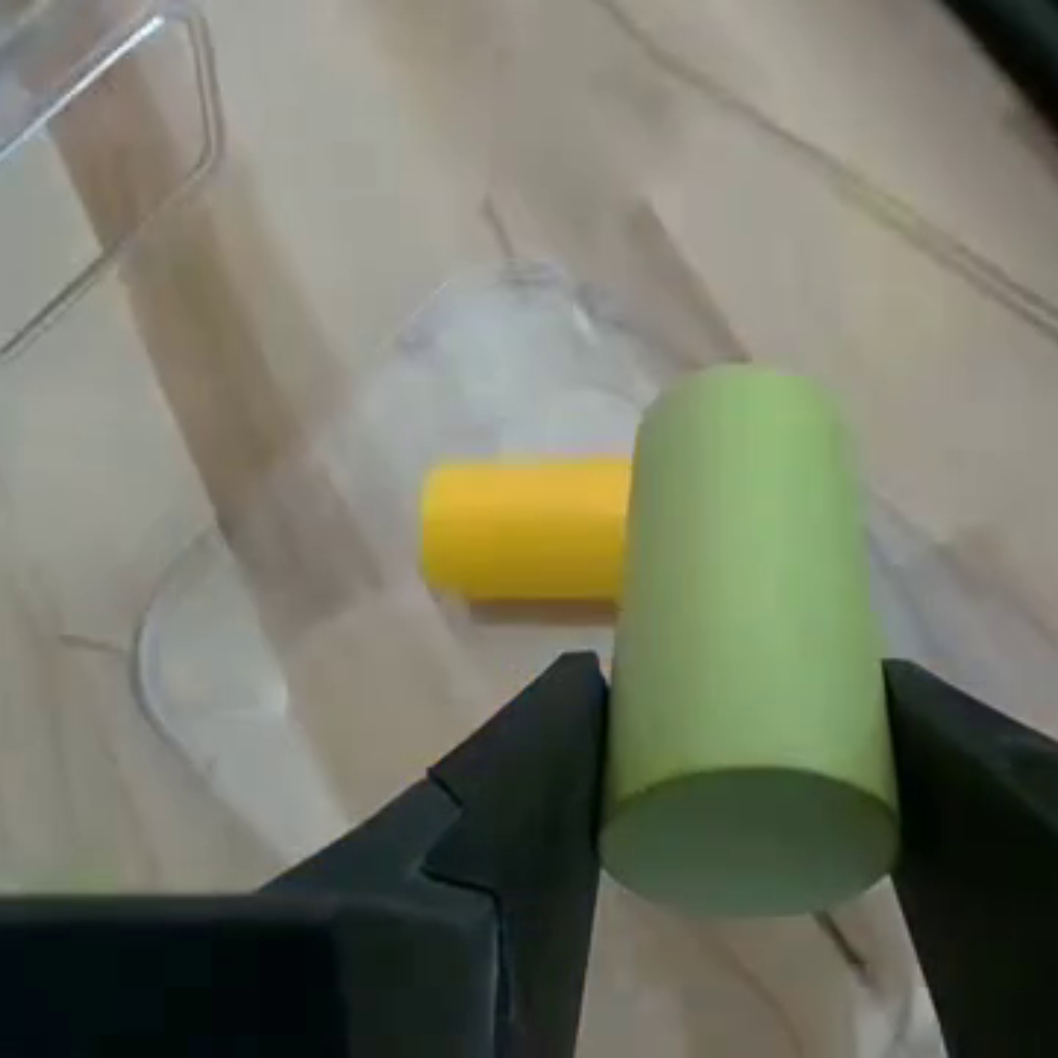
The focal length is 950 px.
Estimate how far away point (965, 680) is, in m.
0.21
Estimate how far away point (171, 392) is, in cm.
24.7
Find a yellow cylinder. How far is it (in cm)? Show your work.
Position in the image: (524, 530)
Opposite edges: (524, 456), (524, 601)
Apparent size = 601 - 456 = 145 px
True size ≈ 3.1 cm
Depth = focal length × true size / apparent size = 950 × 3.1 / 145 = 20.3 cm
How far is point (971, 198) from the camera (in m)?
0.24
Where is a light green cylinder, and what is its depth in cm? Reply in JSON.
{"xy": [742, 636], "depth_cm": 9.0}
